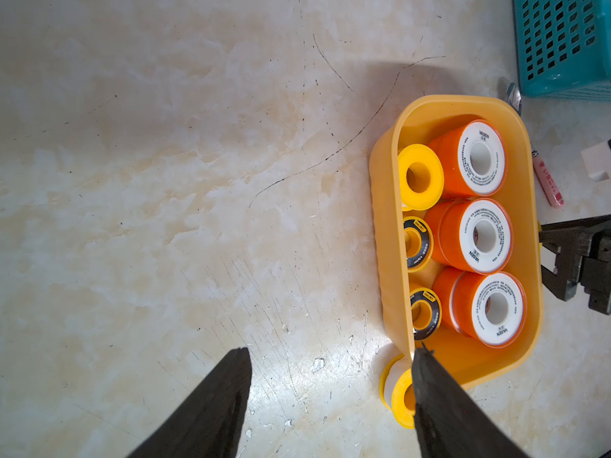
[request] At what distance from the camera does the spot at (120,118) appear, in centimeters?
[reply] Around 20.8 centimeters.
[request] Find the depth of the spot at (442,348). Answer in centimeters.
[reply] I'd estimate 26.5 centimeters.
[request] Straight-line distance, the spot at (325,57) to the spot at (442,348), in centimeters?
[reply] Best guess: 30.4 centimeters.
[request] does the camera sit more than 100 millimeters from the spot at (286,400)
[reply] Yes
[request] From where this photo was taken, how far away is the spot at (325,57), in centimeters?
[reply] About 24.6 centimeters.
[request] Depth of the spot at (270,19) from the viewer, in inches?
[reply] Maybe 9.2 inches.
